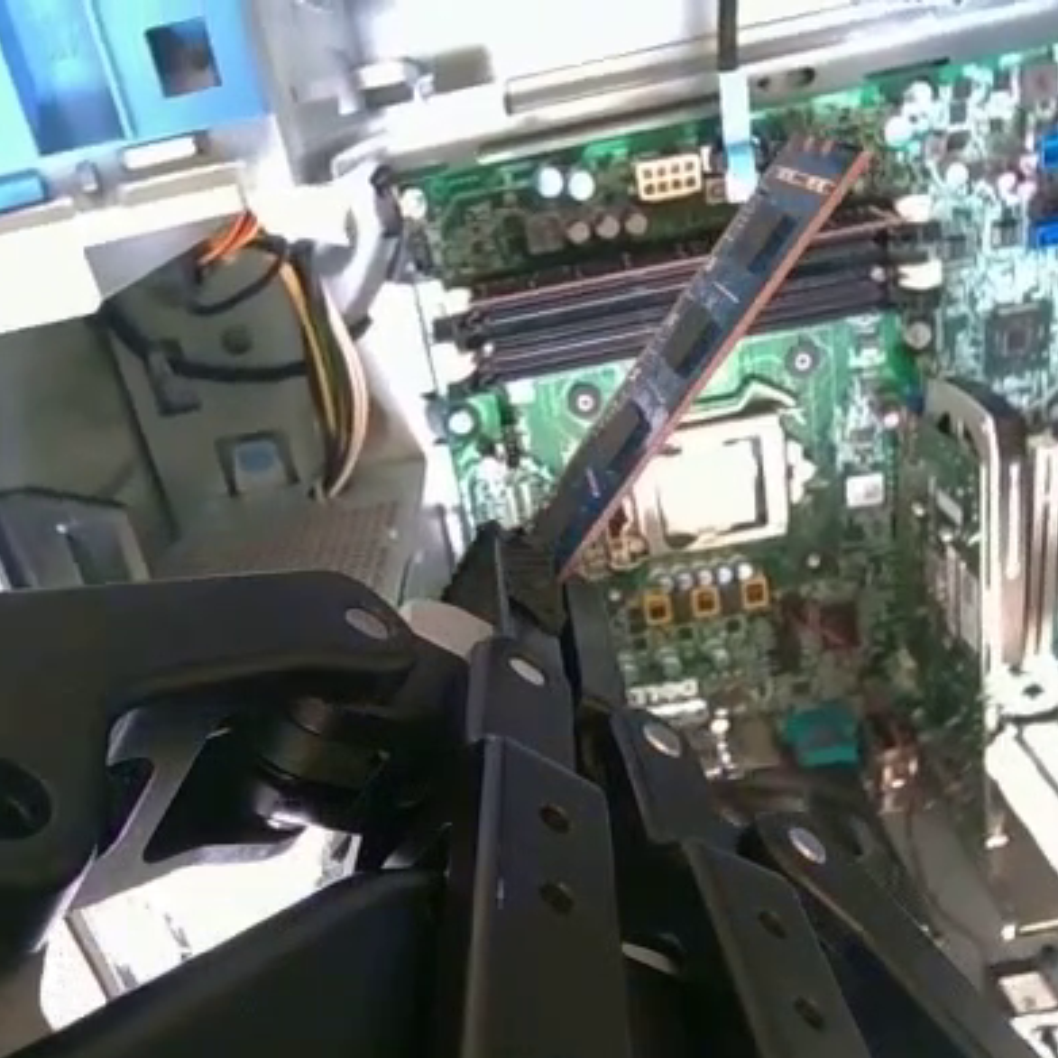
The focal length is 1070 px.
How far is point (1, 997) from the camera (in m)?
0.068
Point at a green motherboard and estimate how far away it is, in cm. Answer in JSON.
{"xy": [929, 382], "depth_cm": 34.5}
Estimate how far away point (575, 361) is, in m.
0.358
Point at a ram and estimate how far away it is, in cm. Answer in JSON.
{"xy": [702, 355], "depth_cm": 15.0}
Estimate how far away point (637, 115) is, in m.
0.336
